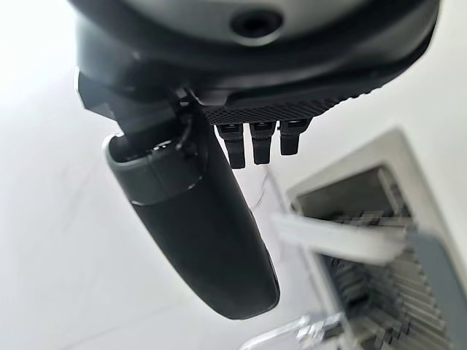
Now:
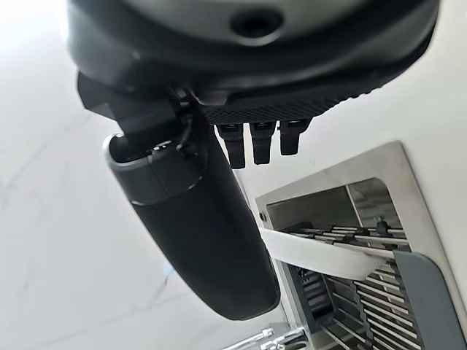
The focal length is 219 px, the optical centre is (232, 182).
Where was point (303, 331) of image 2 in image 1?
[339, 318]
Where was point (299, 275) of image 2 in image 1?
[332, 264]
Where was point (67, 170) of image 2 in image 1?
hidden
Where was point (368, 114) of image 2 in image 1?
[371, 106]
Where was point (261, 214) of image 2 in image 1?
[293, 204]
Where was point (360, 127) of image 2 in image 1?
[366, 118]
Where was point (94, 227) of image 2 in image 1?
hidden
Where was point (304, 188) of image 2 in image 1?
[327, 177]
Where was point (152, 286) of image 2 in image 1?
hidden
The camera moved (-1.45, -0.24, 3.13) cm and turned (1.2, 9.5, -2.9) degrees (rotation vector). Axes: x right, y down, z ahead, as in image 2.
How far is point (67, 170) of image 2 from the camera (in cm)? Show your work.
Same point in image 1: hidden, so can't triangulate
Depth ≈ 55.3 cm
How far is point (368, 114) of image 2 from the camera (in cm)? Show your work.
Same point in image 1: (371, 106)
Lens distortion: small
Corrected for the turn = (371, 106) rotated by (-1.2, -9.5, 2.9) degrees = (327, 123)
Parallax in x = 327 - 368 = -41 px
Pixels from centre = 327 - 232 = 95 px
Depth = (focal length * move right - pixels from centre * move ahead) / parallax = (219 * (-1.45) - 95 * 3.13) / (-41) = (-317.55 - 297.35) / (-41) = -614.9 / (-41) = 15.0 cm
